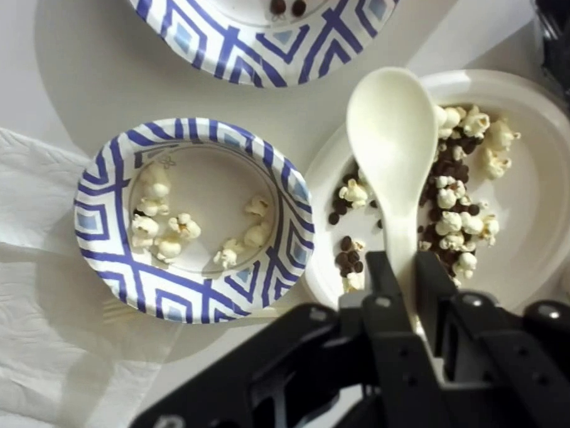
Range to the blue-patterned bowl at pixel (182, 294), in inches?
13.2 in.
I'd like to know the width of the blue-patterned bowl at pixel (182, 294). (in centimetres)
14.6 cm.
